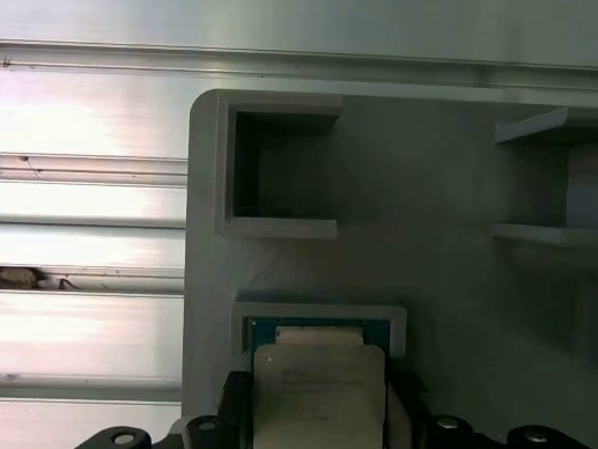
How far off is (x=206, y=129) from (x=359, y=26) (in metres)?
0.07

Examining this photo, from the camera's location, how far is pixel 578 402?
0.559 ft

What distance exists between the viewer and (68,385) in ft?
0.55

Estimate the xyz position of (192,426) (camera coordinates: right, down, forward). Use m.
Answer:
(-0.026, 0.049, 0.111)

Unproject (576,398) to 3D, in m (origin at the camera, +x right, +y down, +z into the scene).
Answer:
(0.102, 0.064, 0.170)

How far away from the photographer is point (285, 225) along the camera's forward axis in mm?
121

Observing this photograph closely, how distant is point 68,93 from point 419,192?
129mm

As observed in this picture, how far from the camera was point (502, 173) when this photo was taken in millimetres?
162

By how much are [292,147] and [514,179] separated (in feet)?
0.26

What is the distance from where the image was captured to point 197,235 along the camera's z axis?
158 mm

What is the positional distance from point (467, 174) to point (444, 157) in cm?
1.0

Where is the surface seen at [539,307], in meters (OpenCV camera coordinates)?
(0.087, 0.030, 0.166)

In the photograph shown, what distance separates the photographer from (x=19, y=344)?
164 mm

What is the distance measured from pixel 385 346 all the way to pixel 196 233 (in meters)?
0.07

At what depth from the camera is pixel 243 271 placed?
15.9 centimetres

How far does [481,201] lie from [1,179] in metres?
0.17

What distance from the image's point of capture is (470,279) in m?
0.16

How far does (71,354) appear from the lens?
165mm
